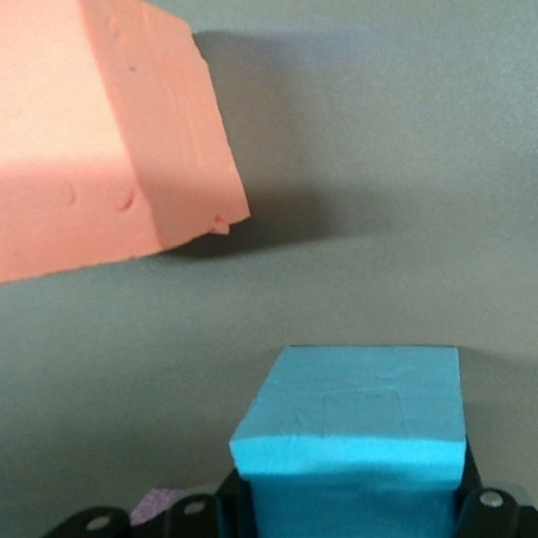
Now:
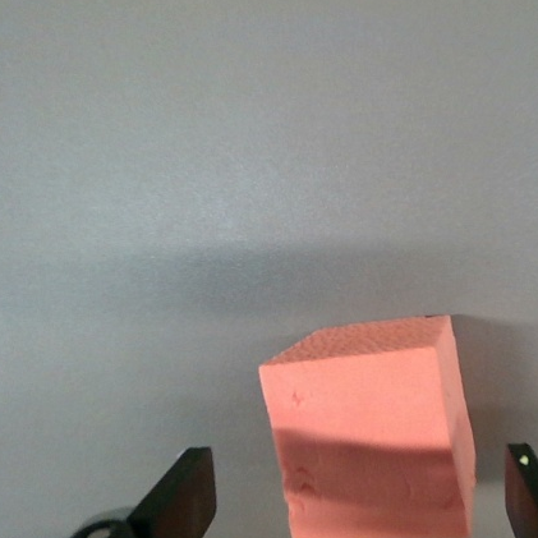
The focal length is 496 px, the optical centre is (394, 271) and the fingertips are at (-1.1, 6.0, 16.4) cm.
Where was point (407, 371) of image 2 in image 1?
[29, 6]
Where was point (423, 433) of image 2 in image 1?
[75, 105]
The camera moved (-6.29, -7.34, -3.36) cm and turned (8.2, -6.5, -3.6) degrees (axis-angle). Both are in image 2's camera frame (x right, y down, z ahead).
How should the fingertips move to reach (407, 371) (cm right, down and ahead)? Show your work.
Match in image 1: (29, 6)
Lens distortion: small
Corrected for the turn = (29, 6) rotated by (-8.2, 6.5, 3.6) degrees = (141, 88)
Parallax in y = 88 - 371 = -283 px
Pixels from centre = 88 - 271 = -183 px
Depth = (focal length * move down - pixels from centre * move ahead) / parallax = (496 * (-7.34) - (-183) * (-3.36)) / (-283) = (-3640.64 - 614.88) / (-283) = -4255.52 / (-283) = 15.0 cm
Right of the camera = (x - centre x) * depth / focal length = (407 - 394) * 15.0 / 496 = 0.4 cm
Down from the camera = (y - centre y) * depth / focal length = (371 - 271) * 15.0 / 496 = 3.0 cm
From the fingertips = (right, down, depth) - fingertips = (0.4, 3.0, 15.0) - (-1.1, 6.0, 16.4) = (1.5, -3.0, -1.4) cm
Would the fingertips close on that exact spot? no
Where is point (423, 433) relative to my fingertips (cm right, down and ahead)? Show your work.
Match in image 1: (75, 105)
Lens distortion: small
Corrected for the turn = (75, 105) rotated by (-8.2, 6.5, 3.6) degrees = (167, 172)
Parallax in y = 172 - 433 = -261 px
Pixels from centre = 172 - 271 = -99 px
Depth = (focal length * move down - pixels from centre * move ahead) / parallax = (496 * (-7.34) - (-99) * (-3.36)) / (-261) = (-3640.64 - 332.64) / (-261) = -3973.28 / (-261) = 15.2 cm
Right of the camera = (x - centre x) * depth / focal length = (423 - 394) * 15.2 / 496 = 0.9 cm
Down from the camera = (y - centre y) * depth / focal length = (433 - 271) * 15.2 / 496 = 5.0 cm
From the fingertips = (right, down, depth) - fingertips = (0.9, 5.0, 15.2) - (-1.1, 6.0, 16.4) = (2.0, -1.0, -1.2) cm
Would the fingertips close on that exact spot? maybe
